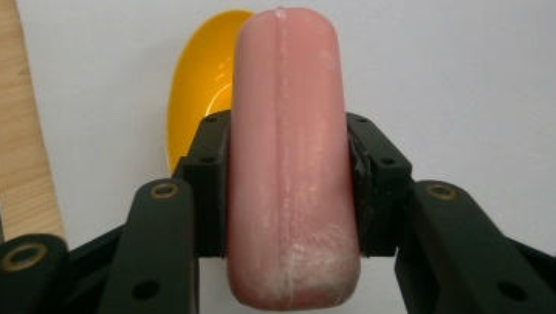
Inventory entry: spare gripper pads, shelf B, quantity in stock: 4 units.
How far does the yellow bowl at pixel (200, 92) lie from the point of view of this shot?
approx. 17.8 centimetres
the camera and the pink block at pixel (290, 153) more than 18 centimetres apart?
no
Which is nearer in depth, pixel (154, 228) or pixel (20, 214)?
pixel (154, 228)
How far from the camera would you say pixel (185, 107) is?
approx. 16.7 centimetres
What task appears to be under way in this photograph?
Grasping and moving an object
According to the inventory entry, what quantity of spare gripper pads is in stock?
4 units
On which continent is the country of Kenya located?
Kenya is located on the continent of Africa.
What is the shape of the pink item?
Elongated with rounded ends
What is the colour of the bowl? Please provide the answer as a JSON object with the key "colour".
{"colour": "yellow"}
